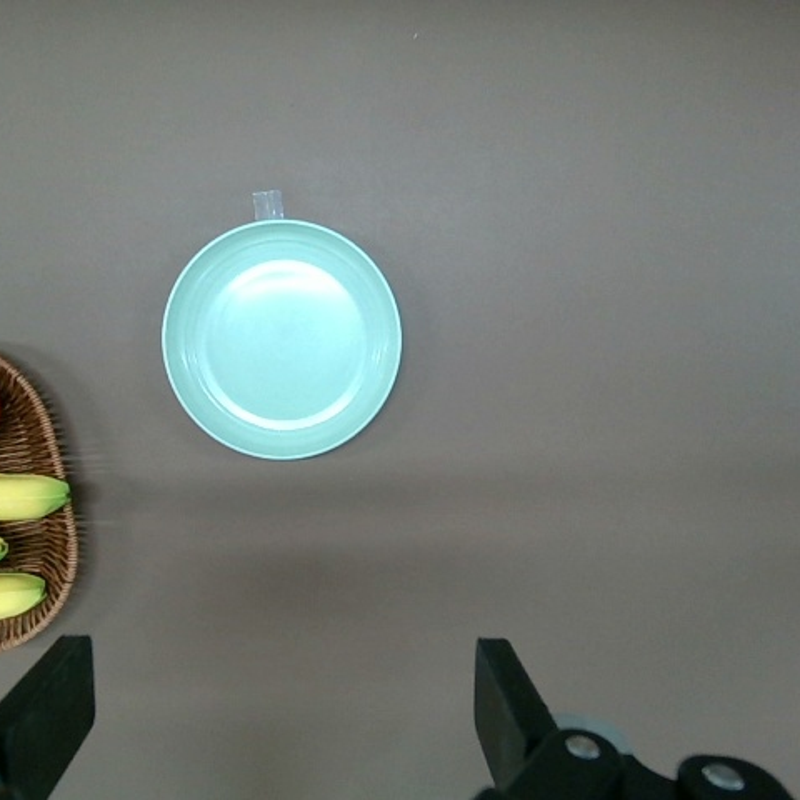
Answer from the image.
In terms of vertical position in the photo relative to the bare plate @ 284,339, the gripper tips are further down.
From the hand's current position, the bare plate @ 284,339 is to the left.
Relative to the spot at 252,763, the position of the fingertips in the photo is higher.
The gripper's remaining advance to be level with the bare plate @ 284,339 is 39.7 cm.
